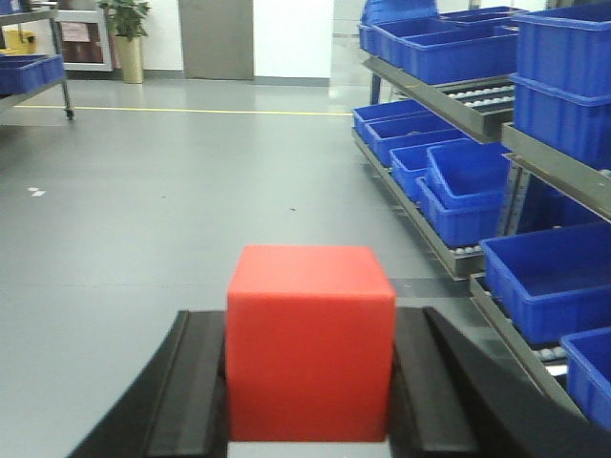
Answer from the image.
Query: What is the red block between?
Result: The dark gripper fingers
Query: Which is at a greater distance from the camera, the spot at (132, 261) or the spot at (171, 335)?
Result: It's the spot at (132, 261).
Query: How far does the camera sit from the red block near (310, 339)? Give it in centimeters. No need to be exact.
Result: Its depth is about 11 cm.
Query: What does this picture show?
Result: A dark gripper holds a red block in a room with a smooth grey floor and blue bins on metal racks.
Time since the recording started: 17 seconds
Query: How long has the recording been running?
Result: 17 seconds
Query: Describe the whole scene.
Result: In the foreground, a red block sits between the dark fingers of a gripper. Behind it is a wide grey floor with a yellow line across it, and metal racks full of blue bins stand along the right side. At the far end there are pale walls, a grey door and a tall potted plant.
